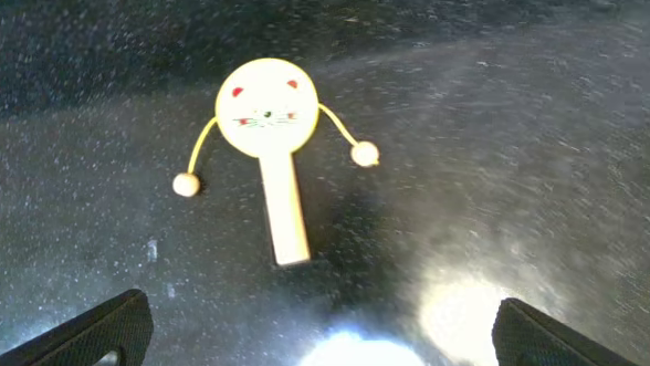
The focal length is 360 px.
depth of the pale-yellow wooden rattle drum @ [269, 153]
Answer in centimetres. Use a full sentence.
From the viewpoint of this photo, the pale-yellow wooden rattle drum @ [269, 153] is 17 cm away.
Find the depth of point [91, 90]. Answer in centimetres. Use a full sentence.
Point [91, 90] sits 19 cm from the camera.
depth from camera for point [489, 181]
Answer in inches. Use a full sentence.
The depth of point [489, 181] is 7 in.
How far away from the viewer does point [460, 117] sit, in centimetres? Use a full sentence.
The camera sees point [460, 117] at a depth of 18 cm.
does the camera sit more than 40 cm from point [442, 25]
Nope
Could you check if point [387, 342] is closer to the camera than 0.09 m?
Nope
